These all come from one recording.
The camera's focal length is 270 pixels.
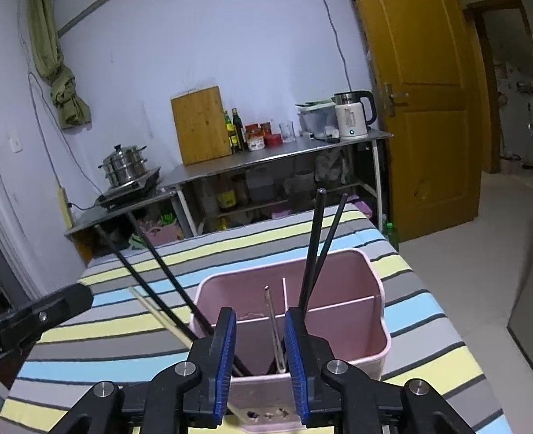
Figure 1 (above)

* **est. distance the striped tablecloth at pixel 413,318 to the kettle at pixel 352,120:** 1.12m.
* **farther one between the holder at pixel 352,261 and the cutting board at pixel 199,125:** The cutting board.
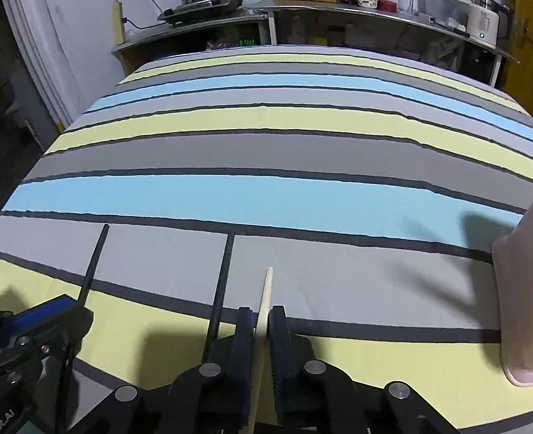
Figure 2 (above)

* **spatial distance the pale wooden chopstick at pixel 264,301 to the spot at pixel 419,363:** 0.08m.
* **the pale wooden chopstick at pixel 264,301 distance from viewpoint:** 0.13m.
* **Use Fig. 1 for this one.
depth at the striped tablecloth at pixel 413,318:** 0.29m.
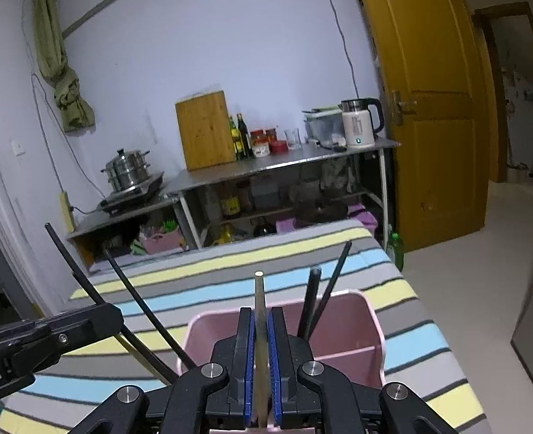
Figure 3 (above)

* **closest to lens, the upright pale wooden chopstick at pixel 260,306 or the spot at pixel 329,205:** The upright pale wooden chopstick at pixel 260,306.
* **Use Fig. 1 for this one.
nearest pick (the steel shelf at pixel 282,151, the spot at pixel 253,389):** The spot at pixel 253,389.
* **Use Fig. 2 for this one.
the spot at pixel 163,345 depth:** 0.12m.
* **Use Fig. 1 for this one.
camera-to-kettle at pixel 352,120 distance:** 1.21m.
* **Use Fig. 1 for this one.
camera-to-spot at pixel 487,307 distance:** 0.95m.
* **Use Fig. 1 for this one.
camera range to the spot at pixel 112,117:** 1.50m.
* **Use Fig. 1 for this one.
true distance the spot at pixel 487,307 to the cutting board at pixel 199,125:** 1.88m.
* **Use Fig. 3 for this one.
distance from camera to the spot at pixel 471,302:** 1.06m.
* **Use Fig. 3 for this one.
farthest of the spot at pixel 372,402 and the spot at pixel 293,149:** The spot at pixel 293,149.
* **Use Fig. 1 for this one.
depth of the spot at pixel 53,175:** 1.21m.
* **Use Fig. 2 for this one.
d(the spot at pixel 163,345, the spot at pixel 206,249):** 0.06m.
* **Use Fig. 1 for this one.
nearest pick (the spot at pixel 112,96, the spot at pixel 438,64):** The spot at pixel 438,64.
